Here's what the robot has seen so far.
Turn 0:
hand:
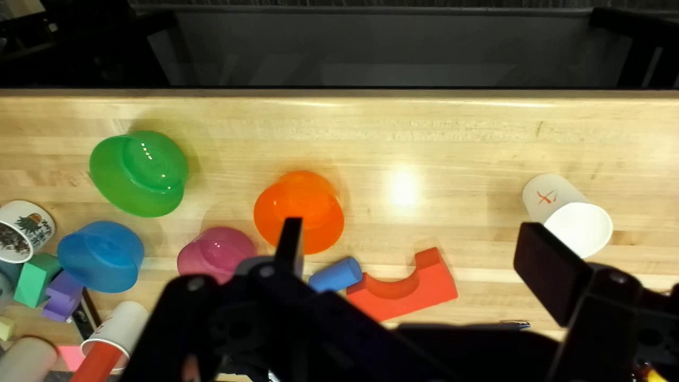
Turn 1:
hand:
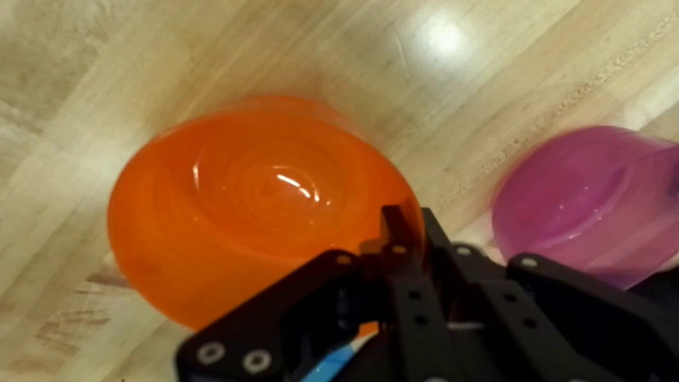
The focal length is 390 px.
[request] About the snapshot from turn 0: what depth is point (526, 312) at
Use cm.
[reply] 63.3 centimetres.
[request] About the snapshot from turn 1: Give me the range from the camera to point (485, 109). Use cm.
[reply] 19.7 centimetres.
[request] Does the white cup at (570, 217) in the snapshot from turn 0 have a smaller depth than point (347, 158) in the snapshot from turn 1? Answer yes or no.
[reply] No.
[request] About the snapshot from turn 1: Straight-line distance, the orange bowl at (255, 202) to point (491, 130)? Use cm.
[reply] 12.9 centimetres.
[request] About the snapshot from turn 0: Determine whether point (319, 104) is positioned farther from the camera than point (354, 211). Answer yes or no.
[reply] No.
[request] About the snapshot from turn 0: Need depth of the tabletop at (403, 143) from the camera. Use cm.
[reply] 48.9 centimetres.
